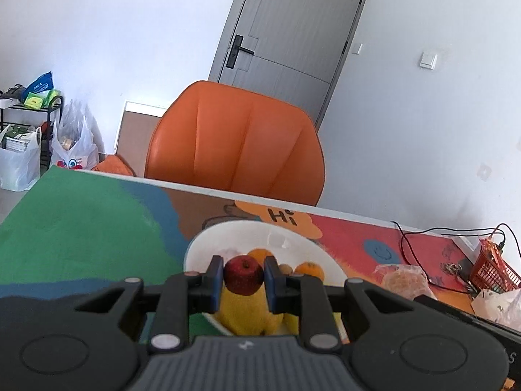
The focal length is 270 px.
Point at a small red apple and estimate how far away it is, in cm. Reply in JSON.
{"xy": [243, 271], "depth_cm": 12.9}
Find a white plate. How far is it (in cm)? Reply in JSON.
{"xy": [237, 237], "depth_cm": 34.3}
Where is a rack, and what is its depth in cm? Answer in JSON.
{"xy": [57, 104], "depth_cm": 142.2}
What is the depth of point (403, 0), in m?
1.077
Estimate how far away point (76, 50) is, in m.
1.341
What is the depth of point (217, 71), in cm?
162.9
